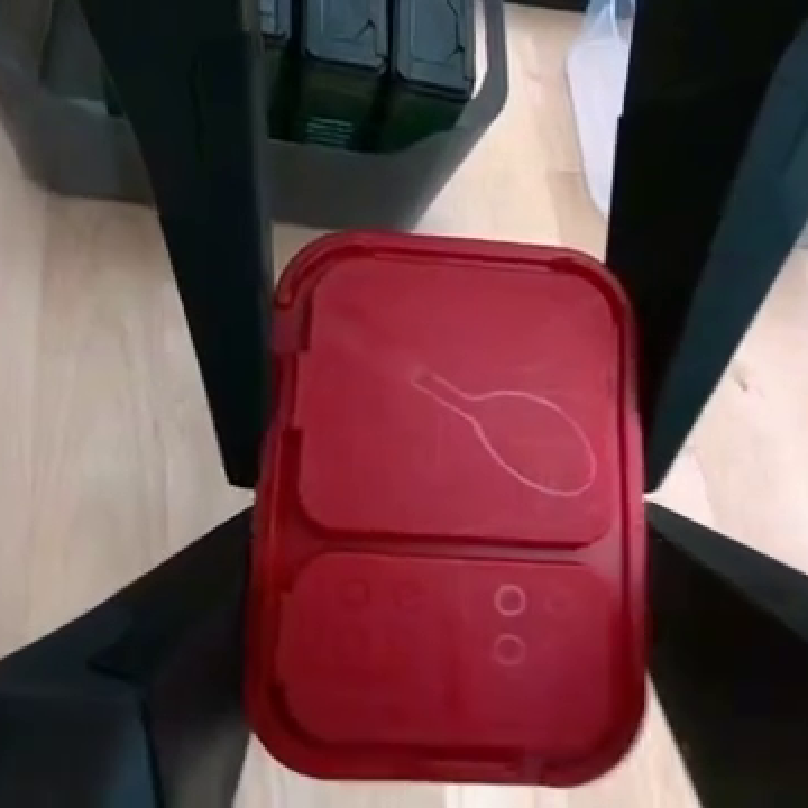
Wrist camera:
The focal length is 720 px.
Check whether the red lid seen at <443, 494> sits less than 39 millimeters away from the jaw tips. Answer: Yes.
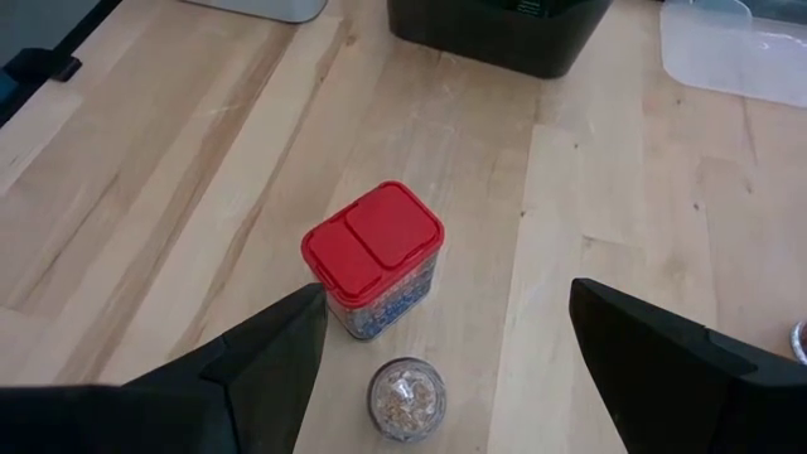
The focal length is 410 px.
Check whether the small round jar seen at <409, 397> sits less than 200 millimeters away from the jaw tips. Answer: Yes.
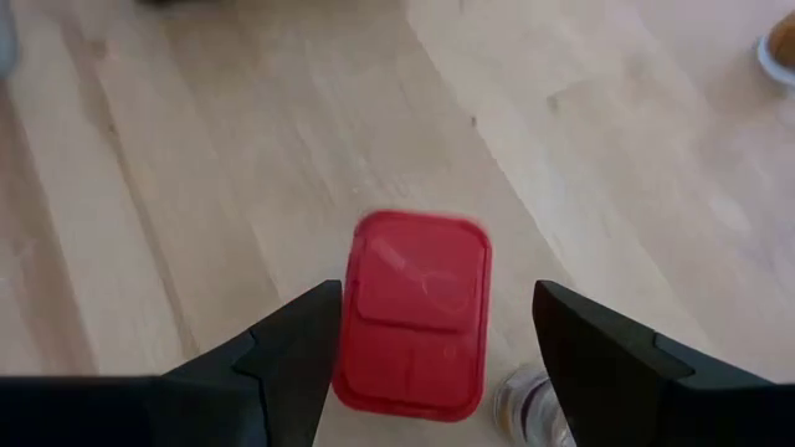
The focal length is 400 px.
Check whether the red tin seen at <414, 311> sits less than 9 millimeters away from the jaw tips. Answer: No.
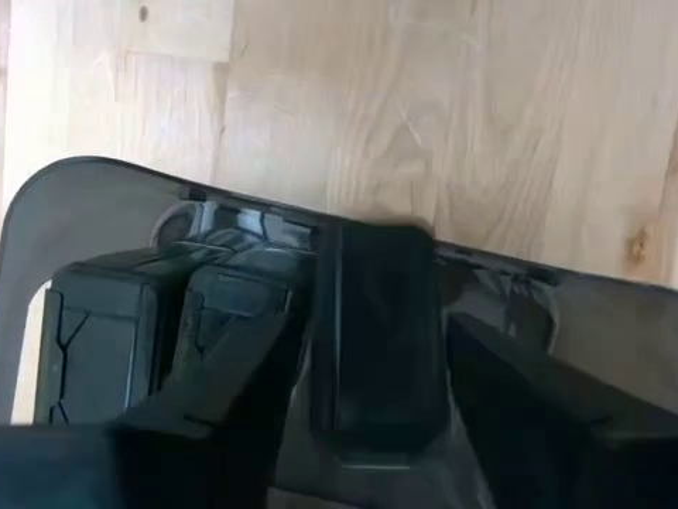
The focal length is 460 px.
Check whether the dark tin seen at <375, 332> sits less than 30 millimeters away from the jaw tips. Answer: Yes.
